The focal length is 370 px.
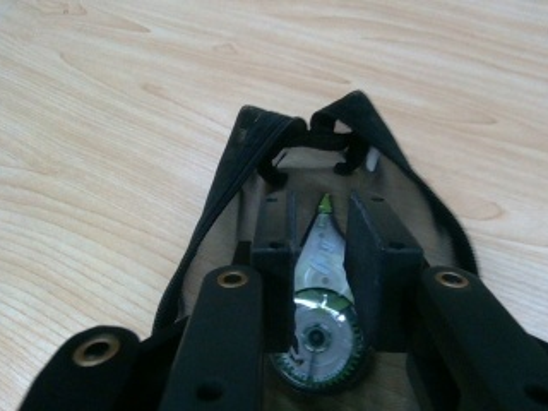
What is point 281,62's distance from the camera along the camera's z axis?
0.278m

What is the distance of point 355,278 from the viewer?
0.096 meters

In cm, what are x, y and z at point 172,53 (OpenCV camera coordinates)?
(-8.0, -12.0, 29.6)

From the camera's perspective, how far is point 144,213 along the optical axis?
9.03 inches

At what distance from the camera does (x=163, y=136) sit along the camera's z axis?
0.256 metres

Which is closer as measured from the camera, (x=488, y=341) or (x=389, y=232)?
(x=488, y=341)

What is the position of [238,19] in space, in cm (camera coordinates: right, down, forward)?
(-2.9, -15.3, 30.7)

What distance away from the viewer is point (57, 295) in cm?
21.1

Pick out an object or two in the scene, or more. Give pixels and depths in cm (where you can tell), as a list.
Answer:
- wooden table [50,129]: 27.2 cm
- black zip pouch [226,184]: 14.4 cm
- clear correction-tape roller [315,271]

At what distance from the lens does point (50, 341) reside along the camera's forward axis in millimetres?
199

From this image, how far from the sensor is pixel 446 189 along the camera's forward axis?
215mm

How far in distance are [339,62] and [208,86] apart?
98mm

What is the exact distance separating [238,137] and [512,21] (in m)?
0.246

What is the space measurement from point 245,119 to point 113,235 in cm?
11.3

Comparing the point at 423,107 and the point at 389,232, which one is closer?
the point at 389,232

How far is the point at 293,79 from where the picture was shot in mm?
268

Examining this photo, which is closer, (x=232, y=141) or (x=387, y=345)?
(x=387, y=345)

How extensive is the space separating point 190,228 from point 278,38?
0.169 metres
